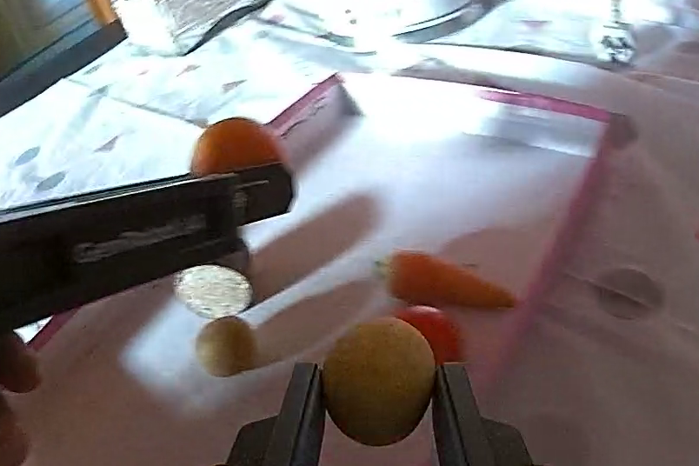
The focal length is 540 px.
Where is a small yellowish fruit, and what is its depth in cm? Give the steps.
Location: (229, 346)
Edge pixels: (221, 318), (231, 377)
Span in pixels = √((231 − 221)² + (377 − 318)²) = 60 px
Actual span ≈ 2.4 cm
Depth = focal length × actual span ÷ span in pixels = 540 × 2.4 ÷ 60 = 21.6 cm
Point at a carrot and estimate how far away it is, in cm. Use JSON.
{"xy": [446, 285], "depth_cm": 21.5}
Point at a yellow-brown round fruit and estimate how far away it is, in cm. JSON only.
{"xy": [381, 381], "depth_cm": 11.2}
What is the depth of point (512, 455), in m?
0.087
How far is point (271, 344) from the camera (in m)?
0.226
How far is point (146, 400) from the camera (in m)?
0.215
